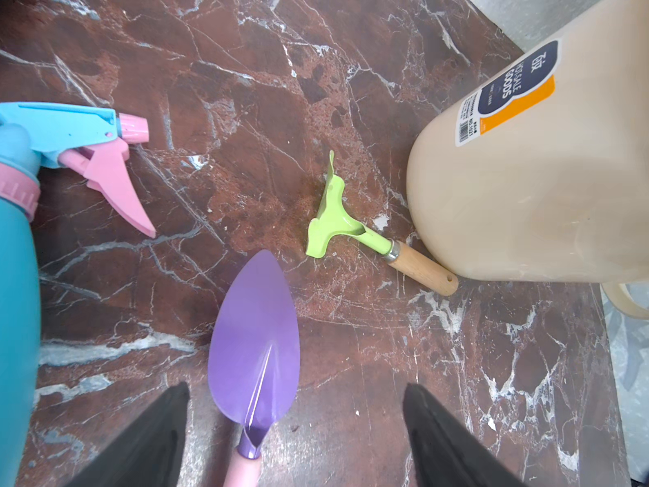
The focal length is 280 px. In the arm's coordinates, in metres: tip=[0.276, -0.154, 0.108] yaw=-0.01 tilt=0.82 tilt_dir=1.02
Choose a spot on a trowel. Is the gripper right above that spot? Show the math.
Trowel: pixel (253, 340)
Where the gripper would land: (233, 362)
Offset right in the picture ≈ 0.012 m
Offset up in the picture ≈ 0.010 m
Picture right, in the arm's axes = (cos(yaw), sin(yaw)) = (cos(-0.01), sin(-0.01)) = (1.000, -0.010)
Picture up, in the arm's axes = (-sin(yaw), cos(yaw)) = (0.010, 1.000)
Move = offset right × picture right + offset up × picture up = 0.012 × (1.000, -0.010) + 0.010 × (0.010, 1.000) = (0.012, 0.010) m
Goal = tip + move = (0.276, -0.154) + (0.012, 0.010) = (0.288, -0.144) m
Length of the move = √(0.012² + 0.010²) = 0.016 m
Lined up (within 0.02 m)? 0.016 < 0.02, so yes
